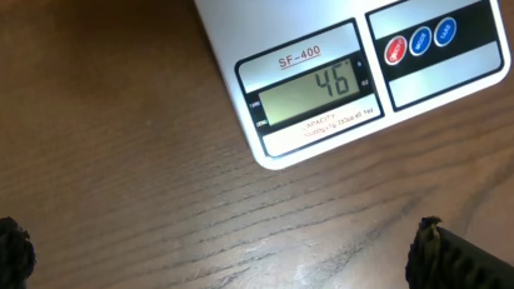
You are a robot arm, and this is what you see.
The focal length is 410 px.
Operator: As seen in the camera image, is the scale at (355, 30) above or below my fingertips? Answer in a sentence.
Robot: The scale at (355, 30) appears above the fingertips in the camera image.
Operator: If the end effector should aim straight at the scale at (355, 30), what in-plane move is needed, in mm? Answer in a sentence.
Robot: The horizontal and vertical correction to target the scale at (355, 30) is 68 mm right and 15 mm up.
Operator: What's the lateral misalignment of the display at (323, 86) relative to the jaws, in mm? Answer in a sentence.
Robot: The left/right displacement of the display at (323, 86) relative to the tool tip is 52 mm right.
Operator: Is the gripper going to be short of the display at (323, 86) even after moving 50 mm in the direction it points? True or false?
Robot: True
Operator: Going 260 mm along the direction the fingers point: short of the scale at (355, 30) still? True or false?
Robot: False
